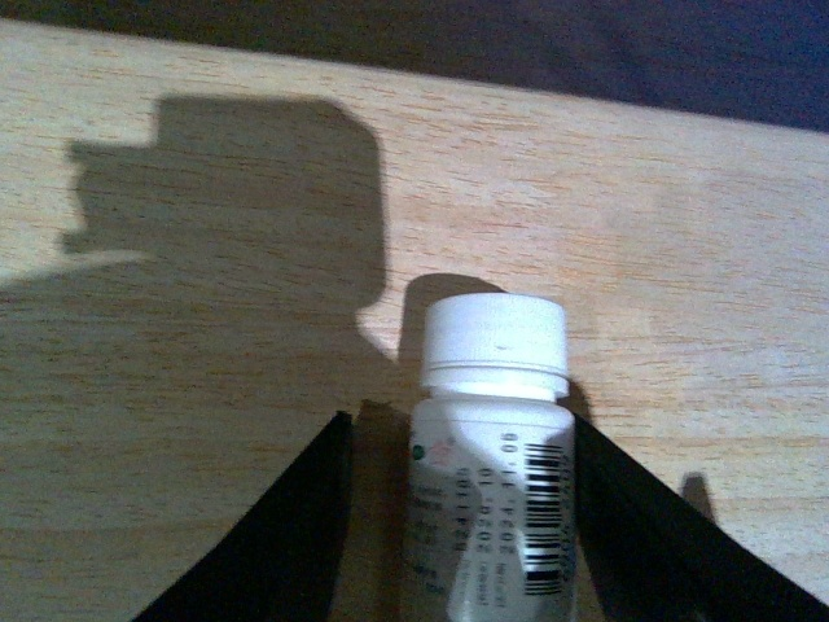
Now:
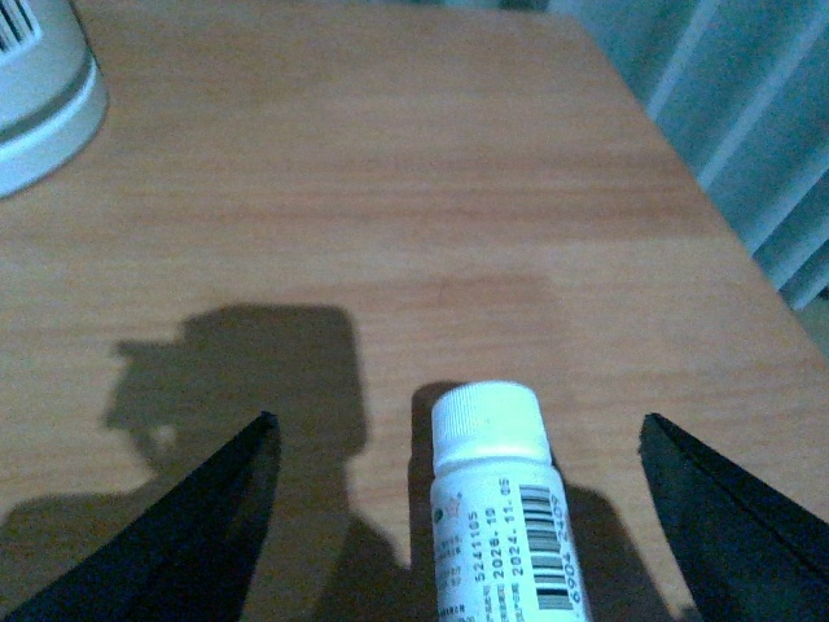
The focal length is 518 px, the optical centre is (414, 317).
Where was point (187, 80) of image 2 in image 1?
out of view
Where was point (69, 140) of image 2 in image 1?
out of view
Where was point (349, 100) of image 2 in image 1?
out of view
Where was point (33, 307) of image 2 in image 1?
out of view
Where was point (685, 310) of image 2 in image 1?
out of view
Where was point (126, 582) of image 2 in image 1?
on the gripper
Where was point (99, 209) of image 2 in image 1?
out of view
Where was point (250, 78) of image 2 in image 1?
out of view
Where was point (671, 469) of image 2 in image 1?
on the gripper
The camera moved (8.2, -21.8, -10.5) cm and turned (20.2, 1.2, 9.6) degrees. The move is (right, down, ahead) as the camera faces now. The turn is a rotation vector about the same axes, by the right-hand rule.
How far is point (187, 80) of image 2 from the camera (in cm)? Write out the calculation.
Match in image 1: out of view, so can't triangulate
Depth ≈ 22.8 cm
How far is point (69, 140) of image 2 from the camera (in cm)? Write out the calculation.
Match in image 1: out of view, so can't triangulate
Depth ≈ 18.7 cm
